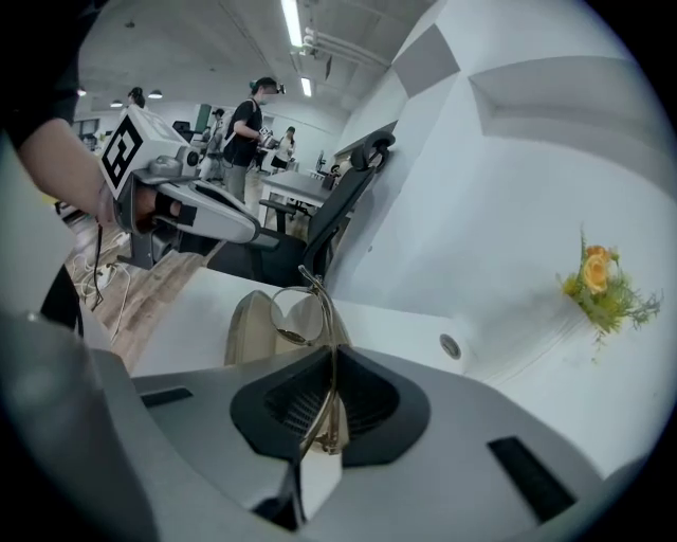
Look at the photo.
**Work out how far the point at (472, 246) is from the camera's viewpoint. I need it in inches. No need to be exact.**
About 16 inches

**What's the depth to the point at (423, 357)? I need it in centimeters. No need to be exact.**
About 26 centimeters

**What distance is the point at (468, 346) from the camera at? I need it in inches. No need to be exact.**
About 13 inches

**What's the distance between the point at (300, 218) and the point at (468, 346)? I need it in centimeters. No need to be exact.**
About 304 centimeters

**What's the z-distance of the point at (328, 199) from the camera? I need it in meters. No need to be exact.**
About 0.88 meters

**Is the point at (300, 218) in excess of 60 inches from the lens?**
Yes

